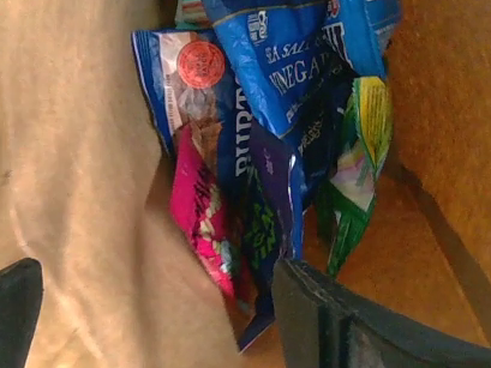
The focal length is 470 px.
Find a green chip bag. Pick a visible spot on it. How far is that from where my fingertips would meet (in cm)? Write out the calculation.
Where the fingertips would meet: at (157, 265), depth ≈ 14.9 cm
Green chip bag: at (346, 198), depth ≈ 26.8 cm
Ahead = object depth - fingertip depth = 26.8 - 14.9 = 11.9 cm
Right of the fingertips ≈ 10.1 cm
Down from the fingertips ≈ -2.4 cm
Straight-line distance = √(ahead² + right² + down²) = √(11.9² + 10.1² + (-2.4)²) = 15.8 cm
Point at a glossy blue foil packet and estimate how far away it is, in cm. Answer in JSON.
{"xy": [365, 4], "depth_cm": 24.1}
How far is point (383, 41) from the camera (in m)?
0.26
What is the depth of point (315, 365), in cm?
10.8
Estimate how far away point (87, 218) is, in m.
0.24
